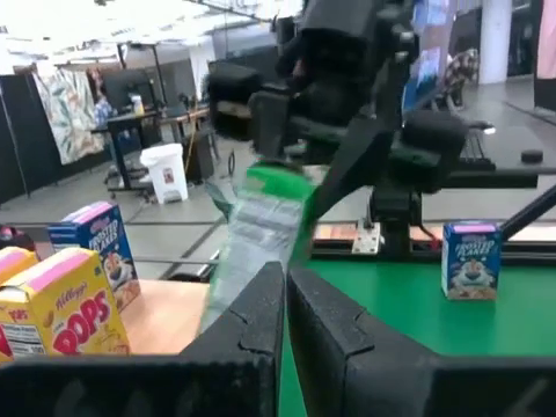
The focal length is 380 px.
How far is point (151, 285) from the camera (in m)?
0.49
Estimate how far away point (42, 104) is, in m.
5.33
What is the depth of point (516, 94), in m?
5.61
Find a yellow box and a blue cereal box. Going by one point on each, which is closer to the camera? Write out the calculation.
Yellow box: at (52, 305), depth ~ 26.9 cm
Blue cereal box: at (90, 229), depth ~ 40.4 cm
Comparison: 26.9 < 40.4
Answer: yellow box
